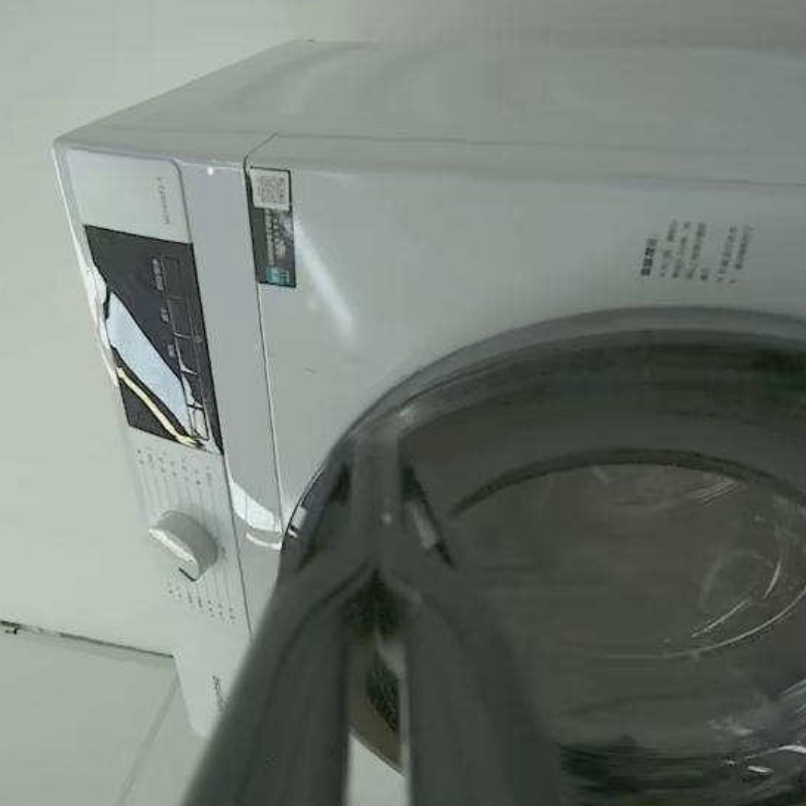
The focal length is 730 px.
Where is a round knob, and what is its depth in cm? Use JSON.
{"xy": [183, 543], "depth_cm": 54.0}
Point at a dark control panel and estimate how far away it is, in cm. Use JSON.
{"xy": [158, 337], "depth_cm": 45.5}
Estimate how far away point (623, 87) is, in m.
0.515
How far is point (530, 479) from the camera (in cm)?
46.2
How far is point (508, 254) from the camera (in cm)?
36.5
